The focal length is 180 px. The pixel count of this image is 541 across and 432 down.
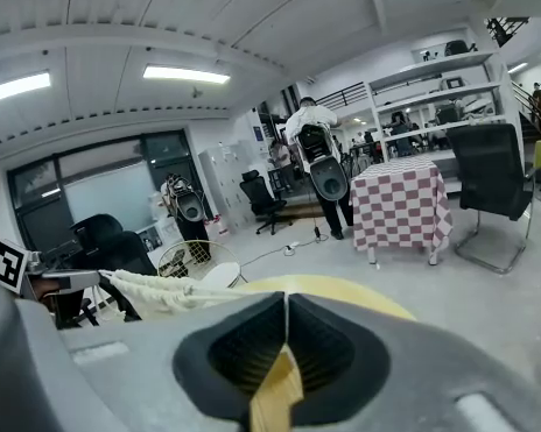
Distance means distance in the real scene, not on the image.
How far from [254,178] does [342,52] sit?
2.851 meters

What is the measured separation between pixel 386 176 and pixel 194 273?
8.682 ft

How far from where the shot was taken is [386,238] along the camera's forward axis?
1.255 m

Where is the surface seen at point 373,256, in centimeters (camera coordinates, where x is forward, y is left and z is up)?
(138.1, -89.3, -36.9)

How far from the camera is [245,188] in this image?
3.209 metres

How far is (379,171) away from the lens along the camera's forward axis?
4.129 feet

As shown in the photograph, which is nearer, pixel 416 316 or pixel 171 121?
pixel 416 316

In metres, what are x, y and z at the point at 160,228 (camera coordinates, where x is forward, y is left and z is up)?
(2.858, 1.925, -0.240)

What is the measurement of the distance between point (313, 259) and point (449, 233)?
130.4 cm

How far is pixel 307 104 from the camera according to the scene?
177.4 cm

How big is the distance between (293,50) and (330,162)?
7.907 ft

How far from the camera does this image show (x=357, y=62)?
206.27 inches

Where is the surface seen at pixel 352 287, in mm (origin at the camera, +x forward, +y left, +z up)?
(357, -180, -161)

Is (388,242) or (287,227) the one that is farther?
(287,227)

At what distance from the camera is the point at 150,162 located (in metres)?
3.216

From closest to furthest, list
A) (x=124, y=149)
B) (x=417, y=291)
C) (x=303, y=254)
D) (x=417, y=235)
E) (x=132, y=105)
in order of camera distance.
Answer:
1. (x=417, y=291)
2. (x=417, y=235)
3. (x=303, y=254)
4. (x=132, y=105)
5. (x=124, y=149)

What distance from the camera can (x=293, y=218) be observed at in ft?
11.307

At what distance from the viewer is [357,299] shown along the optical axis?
31.9cm

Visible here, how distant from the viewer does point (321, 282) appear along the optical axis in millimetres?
412

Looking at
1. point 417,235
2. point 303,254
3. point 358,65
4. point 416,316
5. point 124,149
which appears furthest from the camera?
point 358,65

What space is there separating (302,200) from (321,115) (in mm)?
2199

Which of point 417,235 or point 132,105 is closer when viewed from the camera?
point 417,235

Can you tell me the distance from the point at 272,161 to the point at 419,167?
474.5cm
